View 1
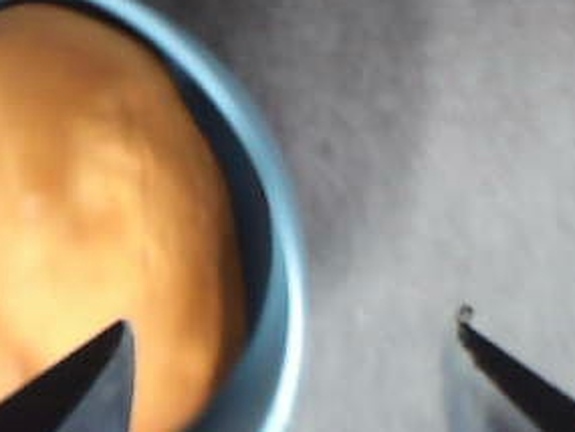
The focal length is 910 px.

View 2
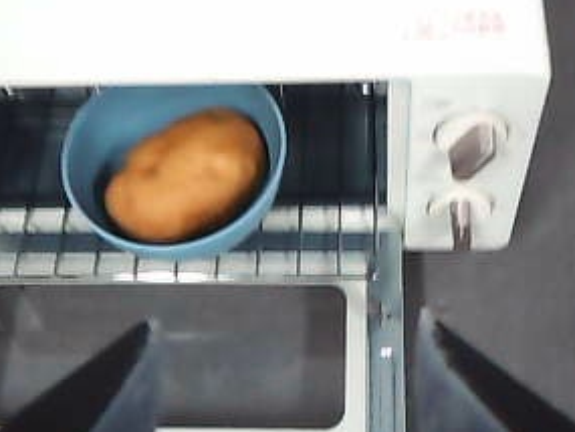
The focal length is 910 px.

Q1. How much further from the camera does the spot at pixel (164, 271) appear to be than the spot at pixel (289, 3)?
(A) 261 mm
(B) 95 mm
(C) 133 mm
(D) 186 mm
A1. C

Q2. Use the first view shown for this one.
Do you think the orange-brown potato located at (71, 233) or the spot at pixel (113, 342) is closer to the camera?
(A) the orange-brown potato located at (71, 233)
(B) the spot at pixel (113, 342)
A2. B

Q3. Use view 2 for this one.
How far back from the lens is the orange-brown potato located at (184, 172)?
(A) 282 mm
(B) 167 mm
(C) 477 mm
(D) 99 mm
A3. C

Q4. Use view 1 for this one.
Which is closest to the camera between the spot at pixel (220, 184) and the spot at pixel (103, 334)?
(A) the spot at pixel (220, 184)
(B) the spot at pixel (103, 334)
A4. B

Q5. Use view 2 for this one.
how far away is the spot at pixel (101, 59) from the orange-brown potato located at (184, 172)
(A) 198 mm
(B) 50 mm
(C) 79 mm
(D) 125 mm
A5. C

